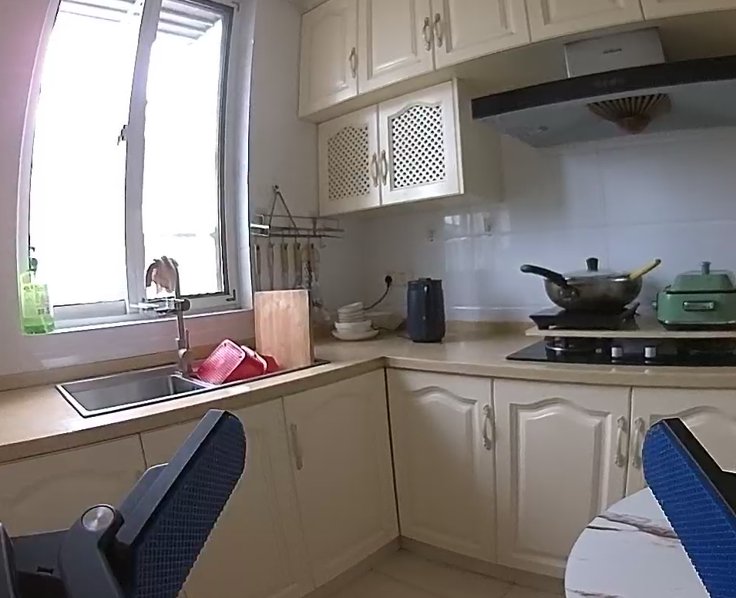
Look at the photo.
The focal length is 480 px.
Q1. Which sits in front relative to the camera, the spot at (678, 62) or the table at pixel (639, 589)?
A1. the table at pixel (639, 589)

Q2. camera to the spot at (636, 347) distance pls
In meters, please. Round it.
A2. 1.21 meters

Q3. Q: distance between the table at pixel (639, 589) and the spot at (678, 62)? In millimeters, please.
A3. 1355 millimeters

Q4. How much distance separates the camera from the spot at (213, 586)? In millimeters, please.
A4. 1136 millimeters

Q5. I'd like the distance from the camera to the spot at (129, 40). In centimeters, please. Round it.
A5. 163 centimeters

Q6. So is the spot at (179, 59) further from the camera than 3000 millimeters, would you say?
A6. no

